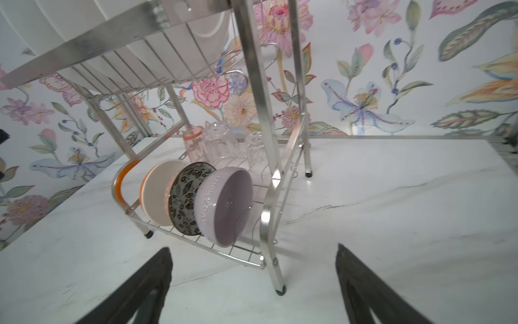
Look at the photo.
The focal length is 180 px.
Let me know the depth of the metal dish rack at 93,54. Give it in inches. Roughly 5.8 inches from the viewpoint.
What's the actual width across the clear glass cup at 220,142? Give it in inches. roughly 2.7 inches
